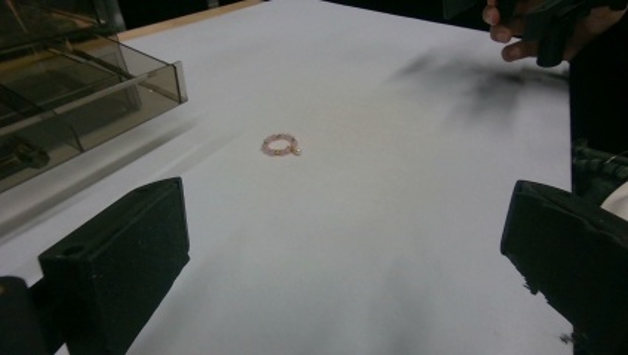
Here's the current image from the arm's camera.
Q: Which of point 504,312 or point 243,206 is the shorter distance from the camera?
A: Pretty sure it's point 504,312.
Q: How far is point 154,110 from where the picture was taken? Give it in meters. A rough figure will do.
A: Maybe 0.22 m.
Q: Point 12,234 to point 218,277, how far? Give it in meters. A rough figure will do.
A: Around 0.12 m, point to point.
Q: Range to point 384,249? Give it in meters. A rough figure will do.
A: The camera is 0.19 m from point 384,249.
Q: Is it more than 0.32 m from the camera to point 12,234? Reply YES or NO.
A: NO
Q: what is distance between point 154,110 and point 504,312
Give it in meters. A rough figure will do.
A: approx 0.24 m
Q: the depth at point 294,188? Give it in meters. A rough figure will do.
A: Depth: 0.22 m.
